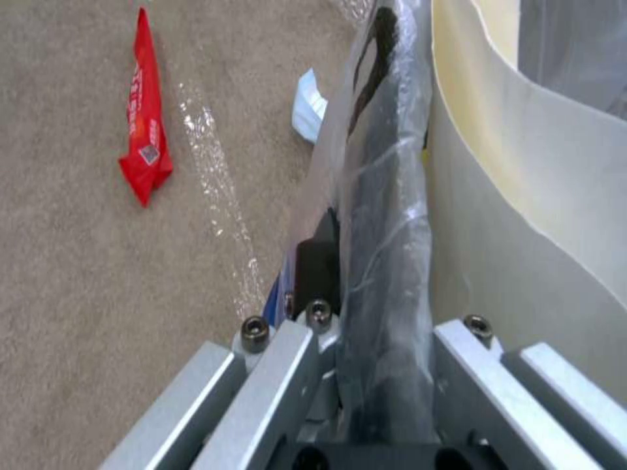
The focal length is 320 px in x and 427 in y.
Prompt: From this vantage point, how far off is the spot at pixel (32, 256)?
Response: The spot at pixel (32, 256) appears at a camera distance of 15.3 inches.

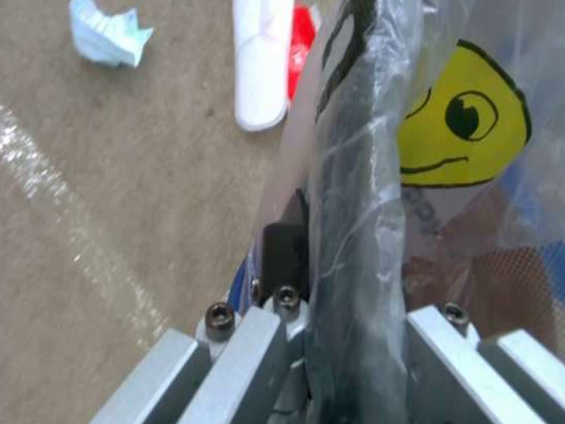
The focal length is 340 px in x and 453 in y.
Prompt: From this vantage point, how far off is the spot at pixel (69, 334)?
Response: The spot at pixel (69, 334) appears at a camera distance of 15.7 inches.

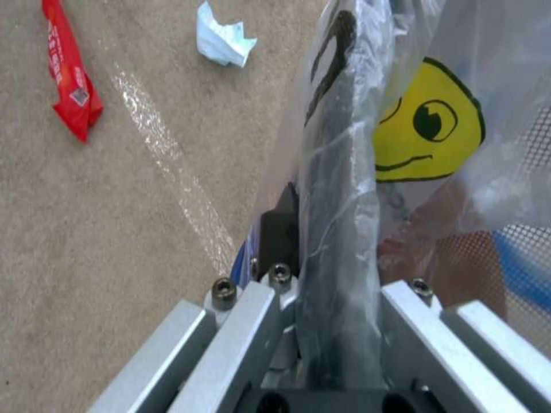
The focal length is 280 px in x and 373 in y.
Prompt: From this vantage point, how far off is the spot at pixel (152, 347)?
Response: The spot at pixel (152, 347) appears at a camera distance of 2.8 inches.

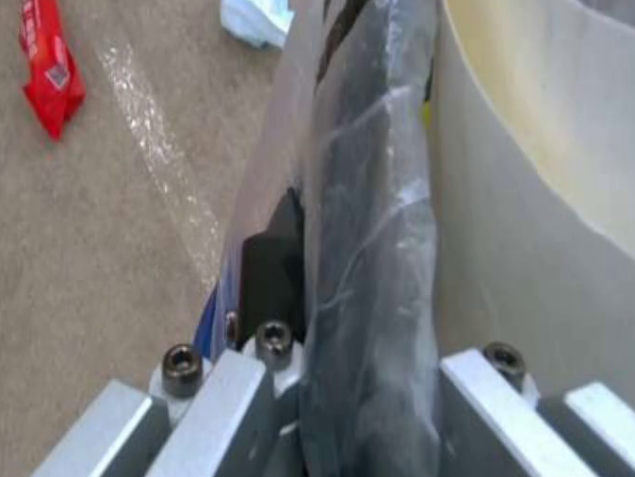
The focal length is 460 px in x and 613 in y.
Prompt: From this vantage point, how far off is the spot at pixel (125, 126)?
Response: The spot at pixel (125, 126) appears at a camera distance of 20.0 inches.

